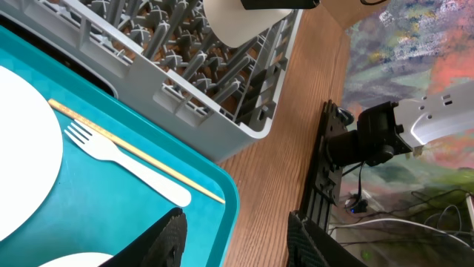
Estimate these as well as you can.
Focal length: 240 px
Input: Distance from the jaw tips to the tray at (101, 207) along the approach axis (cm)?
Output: 12.3 cm
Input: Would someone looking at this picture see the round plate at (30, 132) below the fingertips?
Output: no
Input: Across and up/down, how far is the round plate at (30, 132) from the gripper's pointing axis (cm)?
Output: 20.1 cm left, then 2.8 cm down
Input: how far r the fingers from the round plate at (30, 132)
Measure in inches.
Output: 9.7 in
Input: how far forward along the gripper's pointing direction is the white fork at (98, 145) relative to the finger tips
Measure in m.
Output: 0.163 m
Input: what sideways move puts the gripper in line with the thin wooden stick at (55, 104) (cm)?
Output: 19.6 cm left
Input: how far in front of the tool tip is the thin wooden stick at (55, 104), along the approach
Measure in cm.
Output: 17.3 cm
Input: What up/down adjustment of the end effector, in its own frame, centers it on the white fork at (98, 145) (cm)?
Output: 5.7 cm down
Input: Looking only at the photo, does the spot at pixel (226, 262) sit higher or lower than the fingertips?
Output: lower
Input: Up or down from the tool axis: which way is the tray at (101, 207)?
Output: down
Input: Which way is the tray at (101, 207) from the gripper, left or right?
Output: left
